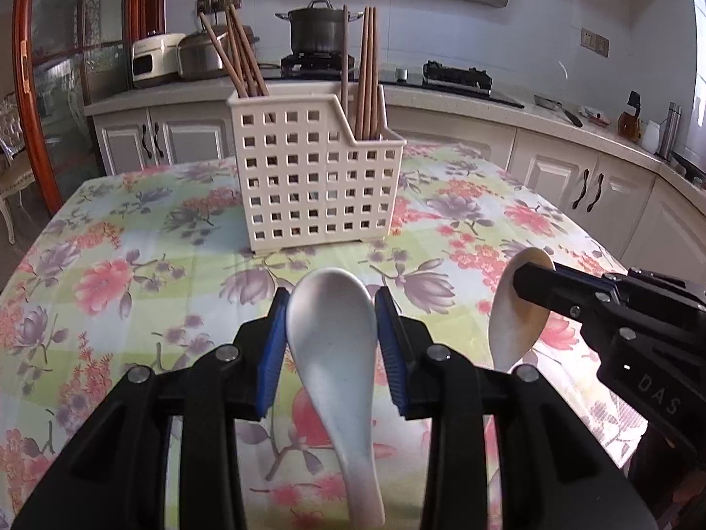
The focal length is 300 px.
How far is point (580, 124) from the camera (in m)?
0.586
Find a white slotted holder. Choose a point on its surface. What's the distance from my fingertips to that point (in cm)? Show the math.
Where the fingertips would meet: at (332, 301), depth ≈ 13.1 cm
White slotted holder: at (311, 184), depth ≈ 25.7 cm
Forward = object depth - fingertip depth = 25.7 - 13.1 = 12.6 cm
Right of the fingertips ≈ -1.9 cm
Down from the fingertips ≈ -6.7 cm
Distance = √(forward² + right² + down²) = √(12.6² + (-1.9)² + (-6.7)²) = 14.4 cm
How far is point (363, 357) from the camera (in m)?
0.118
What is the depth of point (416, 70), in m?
1.085
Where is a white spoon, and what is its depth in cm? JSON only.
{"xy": [330, 314], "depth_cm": 11.9}
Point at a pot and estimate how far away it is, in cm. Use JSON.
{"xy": [316, 29], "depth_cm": 80.8}
